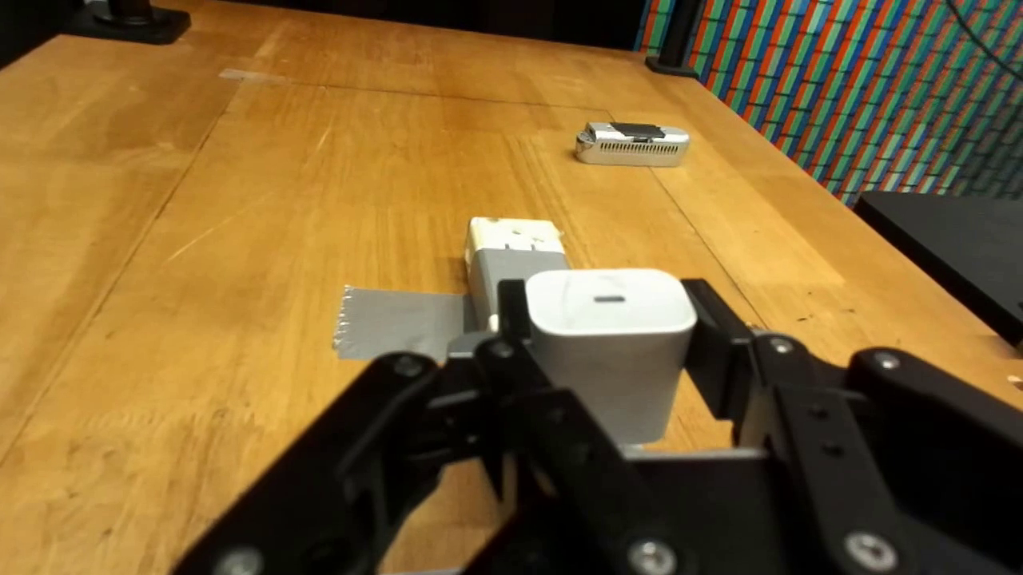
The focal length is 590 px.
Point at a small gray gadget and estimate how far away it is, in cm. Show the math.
Location: (630, 152)
Edge pixels: (576, 142), (688, 147)
Size in the image = √((688 - 576)² + (147 - 142)²) = 112 px
Actual size ≈ 8.7 cm
Distance from the camera = focal length × actual size / size in the image = 590 × 8.7 / 112 = 45.8 cm
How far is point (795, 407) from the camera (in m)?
0.103
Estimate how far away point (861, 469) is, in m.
0.088
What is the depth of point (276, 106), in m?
0.433
